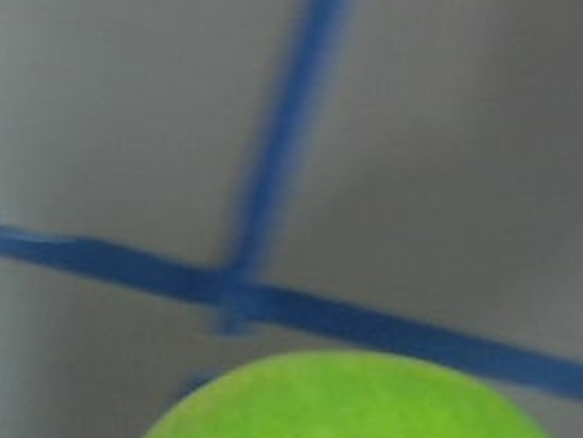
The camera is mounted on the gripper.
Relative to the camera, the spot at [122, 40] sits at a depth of 23.1 cm.
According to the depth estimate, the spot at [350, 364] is 14.9 cm from the camera.
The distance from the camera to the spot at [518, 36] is 23.9 cm.
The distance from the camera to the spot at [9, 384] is 24.6 cm.
